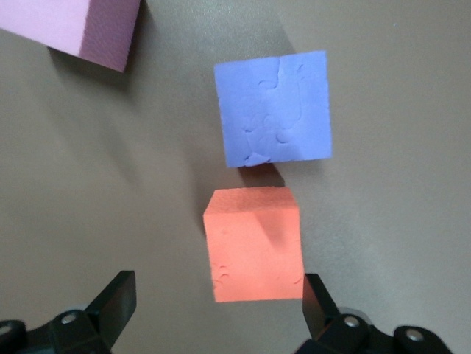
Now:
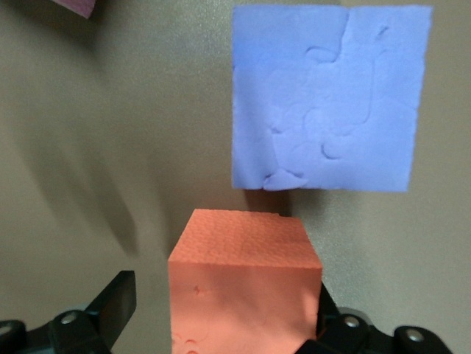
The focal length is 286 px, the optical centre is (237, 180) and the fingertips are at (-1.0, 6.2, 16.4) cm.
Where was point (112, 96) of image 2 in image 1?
[143, 121]
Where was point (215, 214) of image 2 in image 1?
[230, 191]
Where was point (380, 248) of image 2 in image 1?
[345, 203]
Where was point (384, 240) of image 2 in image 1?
[346, 197]
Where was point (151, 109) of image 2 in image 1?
[170, 126]
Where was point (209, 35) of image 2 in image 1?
[203, 72]
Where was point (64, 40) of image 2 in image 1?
[108, 88]
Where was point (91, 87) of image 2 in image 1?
[128, 116]
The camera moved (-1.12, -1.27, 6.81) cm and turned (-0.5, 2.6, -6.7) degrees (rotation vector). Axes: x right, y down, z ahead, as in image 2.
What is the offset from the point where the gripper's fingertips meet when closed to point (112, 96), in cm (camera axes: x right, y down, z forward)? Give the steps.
Same point in image 1: (143, 121)
Lens distortion: small
Corrected for the turn = (143, 121) rotated by (0.5, -2.6, 6.7) degrees = (136, 106)
Parallax in x = 136 - 112 = 24 px
Pixels from centre = 136 - 237 = -101 px
Depth = (focal length * move right - pixels from centre * move ahead) / parallax = (286 * (-1.12) - (-101) * 6.81) / 24 = (-320.32 - (-687.81)) / 24 = 367.49 / 24 = 15.3 cm
Right of the camera = (x - centre x) * depth / focal length = (112 - 237) * 15.3 / 286 = -6.7 cm
Down from the camera = (y - centre y) * depth / focal length = (96 - 180) * 15.3 / 286 = -4.5 cm
From the fingertips = (right, down, depth) - fingertips = (-6.7, -4.5, 15.3) - (-1.0, 6.2, 16.4) = (-5.7, -10.7, -1.1) cm
Between the fingers? no
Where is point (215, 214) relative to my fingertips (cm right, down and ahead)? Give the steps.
Same point in image 1: (230, 191)
Lens distortion: small
Corrected for the turn = (230, 191) rotated by (0.5, -2.6, 6.7) degrees = (216, 187)
Parallax in y = 187 - 214 = -27 px
Pixels from centre = 187 - 180 = 7 px
Depth = (focal length * move down - pixels from centre * move ahead) / parallax = (286 * (-1.27) - 7 * 6.81) / (-27) = (-363.22 - 47.67) / (-27) = -410.89 / (-27) = 15.2 cm
Right of the camera = (x - centre x) * depth / focal length = (215 - 237) * 15.2 / 286 = -1.2 cm
Down from the camera = (y - centre y) * depth / focal length = (214 - 180) * 15.2 / 286 = 1.8 cm
From the fingertips = (right, down, depth) - fingertips = (-1.2, 1.8, 15.2) - (-1.0, 6.2, 16.4) = (-0.2, -4.4, -1.2) cm
Between the fingers? no
